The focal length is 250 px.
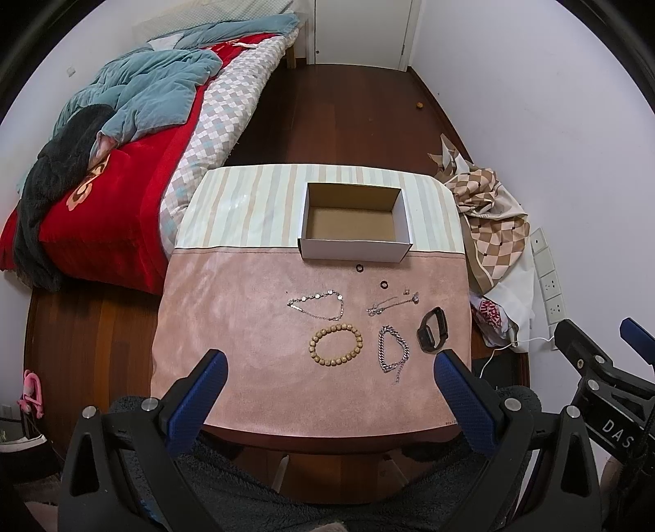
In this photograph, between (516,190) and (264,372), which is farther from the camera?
(516,190)

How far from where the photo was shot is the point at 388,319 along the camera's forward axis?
0.410 m

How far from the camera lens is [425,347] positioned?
1.283 feet

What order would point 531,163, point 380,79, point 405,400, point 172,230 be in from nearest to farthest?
point 405,400 → point 172,230 → point 531,163 → point 380,79

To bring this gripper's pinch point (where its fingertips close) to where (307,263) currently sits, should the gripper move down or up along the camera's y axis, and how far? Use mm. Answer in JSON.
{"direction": "up", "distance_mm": 60}

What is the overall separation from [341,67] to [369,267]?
2247 mm

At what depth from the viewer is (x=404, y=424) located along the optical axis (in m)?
0.343

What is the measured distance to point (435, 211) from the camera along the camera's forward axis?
49.5 cm

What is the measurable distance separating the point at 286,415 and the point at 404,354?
0.214m

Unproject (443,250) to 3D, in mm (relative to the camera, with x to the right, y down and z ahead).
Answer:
(228, -55, 463)

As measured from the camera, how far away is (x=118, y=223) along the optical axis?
425mm

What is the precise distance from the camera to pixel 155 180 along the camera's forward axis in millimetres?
446

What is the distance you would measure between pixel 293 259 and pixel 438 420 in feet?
1.249

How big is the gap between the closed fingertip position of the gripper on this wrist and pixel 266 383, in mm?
287

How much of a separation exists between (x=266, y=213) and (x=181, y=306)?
0.810 feet

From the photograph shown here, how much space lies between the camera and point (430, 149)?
48.89 inches

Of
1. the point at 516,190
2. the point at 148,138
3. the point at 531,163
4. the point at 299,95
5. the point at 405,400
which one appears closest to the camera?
the point at 405,400

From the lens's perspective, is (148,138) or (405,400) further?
(148,138)

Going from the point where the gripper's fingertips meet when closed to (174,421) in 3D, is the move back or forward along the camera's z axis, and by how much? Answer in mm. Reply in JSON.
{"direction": "back", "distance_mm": 71}

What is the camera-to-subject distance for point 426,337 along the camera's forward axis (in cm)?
38.7

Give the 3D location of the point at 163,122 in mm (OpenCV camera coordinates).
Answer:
(-495, -462, 519)

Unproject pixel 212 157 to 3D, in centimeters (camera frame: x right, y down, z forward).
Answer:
(-31.1, -31.9, 55.8)

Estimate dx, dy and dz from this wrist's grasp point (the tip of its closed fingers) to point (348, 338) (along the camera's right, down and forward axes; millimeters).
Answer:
(30, 64, 266)

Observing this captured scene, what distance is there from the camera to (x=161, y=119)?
1.679 feet

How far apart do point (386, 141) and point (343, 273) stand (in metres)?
1.143

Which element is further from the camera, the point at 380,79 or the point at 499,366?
the point at 380,79

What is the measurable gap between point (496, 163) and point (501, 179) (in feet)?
0.296
